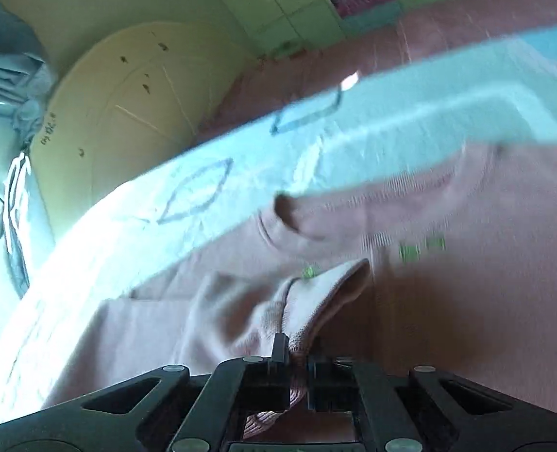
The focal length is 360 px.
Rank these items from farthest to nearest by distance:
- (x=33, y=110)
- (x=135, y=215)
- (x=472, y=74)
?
(x=33, y=110) → (x=135, y=215) → (x=472, y=74)

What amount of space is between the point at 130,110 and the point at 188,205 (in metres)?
0.97

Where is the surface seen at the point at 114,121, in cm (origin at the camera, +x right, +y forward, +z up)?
(-57.7, 116.1, 37.5)

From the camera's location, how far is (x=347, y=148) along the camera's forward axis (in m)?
0.36

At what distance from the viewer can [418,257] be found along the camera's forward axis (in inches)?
8.12

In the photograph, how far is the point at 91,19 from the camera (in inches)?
46.74

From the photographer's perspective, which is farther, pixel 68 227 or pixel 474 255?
pixel 68 227

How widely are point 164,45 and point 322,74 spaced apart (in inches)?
28.54

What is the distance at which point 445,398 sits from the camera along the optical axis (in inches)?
2.66

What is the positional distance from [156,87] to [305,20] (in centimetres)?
123.4

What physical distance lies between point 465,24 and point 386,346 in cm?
133.6

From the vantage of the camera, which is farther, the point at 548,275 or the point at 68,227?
the point at 68,227

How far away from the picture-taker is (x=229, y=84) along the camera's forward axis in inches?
72.72

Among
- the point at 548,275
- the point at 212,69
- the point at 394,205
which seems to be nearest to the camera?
the point at 548,275

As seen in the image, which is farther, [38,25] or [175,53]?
[175,53]

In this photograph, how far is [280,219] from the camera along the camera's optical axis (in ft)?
1.03

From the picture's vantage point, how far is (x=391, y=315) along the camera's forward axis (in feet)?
0.63

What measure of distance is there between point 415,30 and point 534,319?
1.43 m

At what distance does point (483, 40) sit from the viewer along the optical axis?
89.3 centimetres

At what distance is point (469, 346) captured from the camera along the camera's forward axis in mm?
154

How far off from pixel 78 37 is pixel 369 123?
132.3 cm

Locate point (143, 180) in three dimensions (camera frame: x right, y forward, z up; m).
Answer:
(-0.265, 0.678, 0.092)

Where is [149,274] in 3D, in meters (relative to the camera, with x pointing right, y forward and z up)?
(-0.148, 0.395, -0.053)
